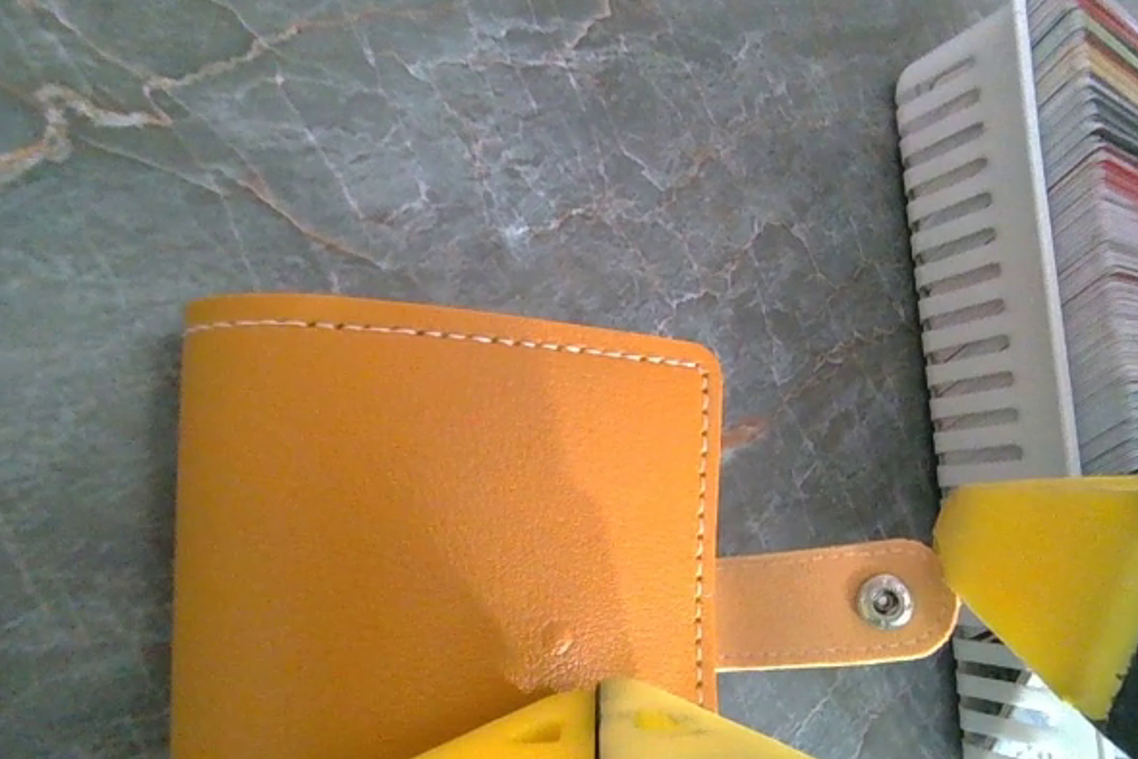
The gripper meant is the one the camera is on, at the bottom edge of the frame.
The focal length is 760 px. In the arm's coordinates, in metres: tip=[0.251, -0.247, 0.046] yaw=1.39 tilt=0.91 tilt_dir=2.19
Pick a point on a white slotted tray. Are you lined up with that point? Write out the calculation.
White slotted tray: at (978, 267)
Where the gripper would land if lowered straight down: (463, 688)
Offset right in the image ~ 0.139 m
Offset up in the image ~ 0.096 m
Image right, in the arm's axes = (cos(yaw), sin(yaw)) = (cos(1.39), sin(1.39)) = (0.180, 0.984)
Image up, in the arm's axes = (-sin(yaw), cos(yaw)) = (-0.984, 0.180)
Move = offset right * image right + offset up * image up = 0.139 * (0.180, 0.984) + 0.096 * (-0.984, 0.180) = (-0.069, 0.154) m
Goal = tip + move = (0.251, -0.247) + (-0.069, 0.154) = (0.182, -0.093) m
Distance to move = sqrt((-0.069)**2 + 0.154**2) = 0.169 m
Lined up (within 0.02 m)? 0.169 >= 0.02, so no
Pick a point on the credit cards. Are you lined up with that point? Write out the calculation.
Credit cards: at (1133, 267)
Where the gripper would land if lowered straight down: (463, 688)
Offset right in the image ~ 0.155 m
Offset up in the image ~ 0.090 m
Image right, in the arm's axes = (cos(yaw), sin(yaw)) = (cos(1.39), sin(1.39)) = (0.180, 0.984)
Image up, in the arm's axes = (-sin(yaw), cos(yaw)) = (-0.984, 0.180)
Move = offset right * image right + offset up * image up = 0.155 * (0.180, 0.984) + 0.090 * (-0.984, 0.180) = (-0.061, 0.169) m
Goal = tip + move = (0.251, -0.247) + (-0.061, 0.169) = (0.190, -0.078) m
Distance to move = sqrt((-0.061)**2 + 0.169**2) = 0.180 m
Lined up (within 0.02 m)? 0.180 >= 0.02, so no
